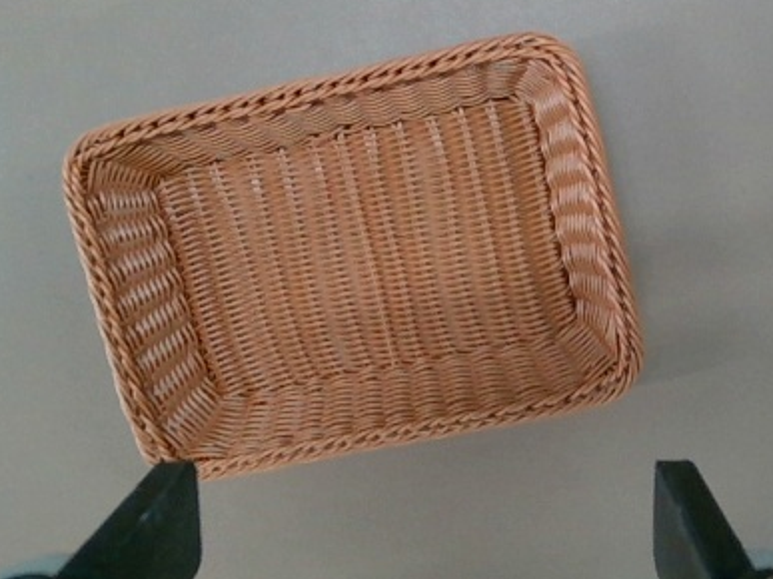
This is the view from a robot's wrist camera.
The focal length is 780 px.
What about the brown basket at (362, 258), within 10 inches of the jaw tips? (Y/N)
Answer:
N
